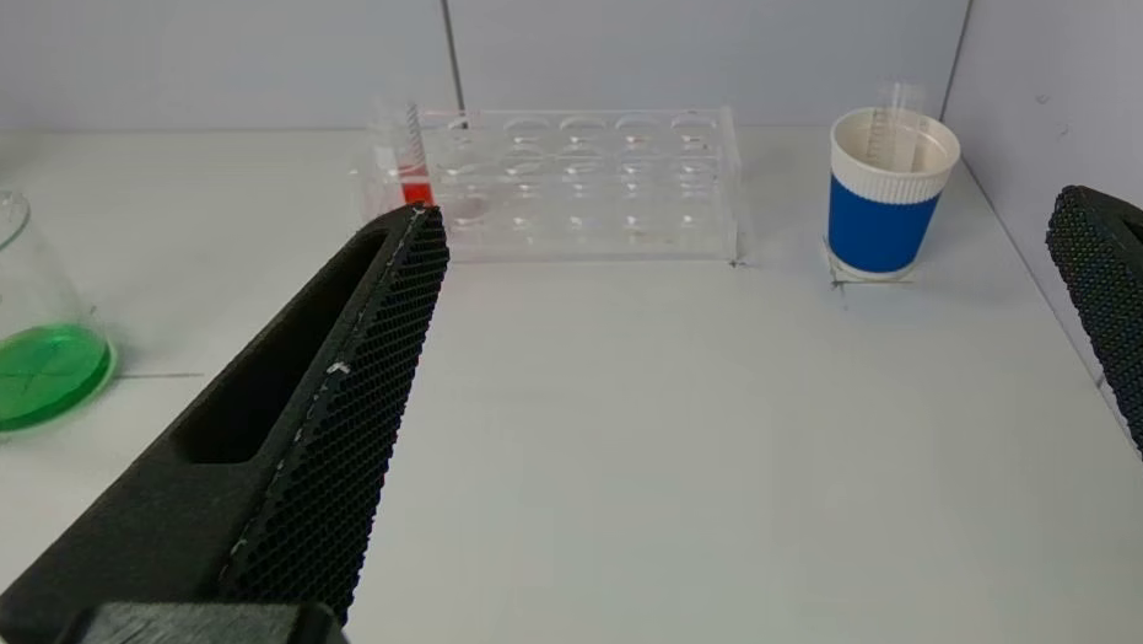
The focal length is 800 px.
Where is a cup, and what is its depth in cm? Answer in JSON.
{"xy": [879, 200], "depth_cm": 46.5}
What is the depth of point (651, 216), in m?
0.518
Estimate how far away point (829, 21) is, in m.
0.618
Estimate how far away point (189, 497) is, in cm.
7.2
